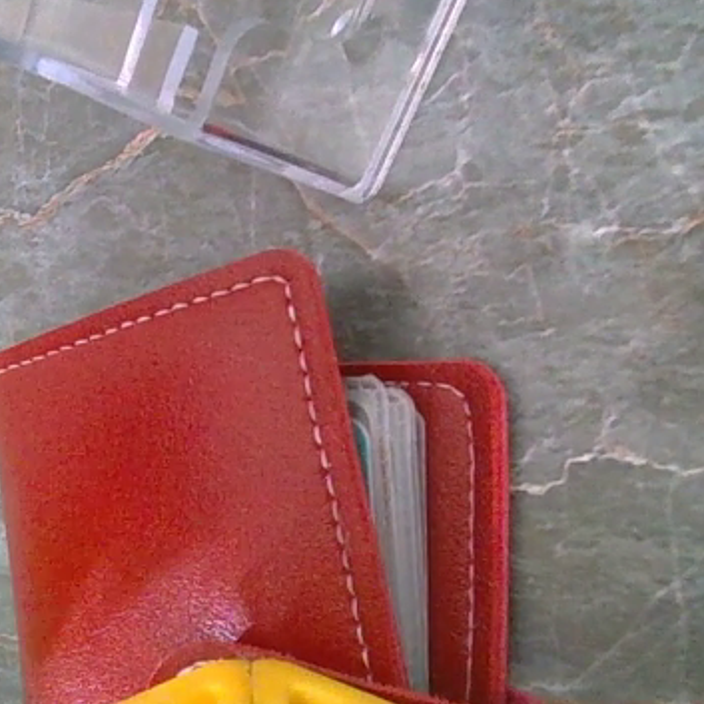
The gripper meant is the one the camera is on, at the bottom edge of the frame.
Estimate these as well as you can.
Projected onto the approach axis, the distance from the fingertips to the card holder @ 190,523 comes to 0.5 in.
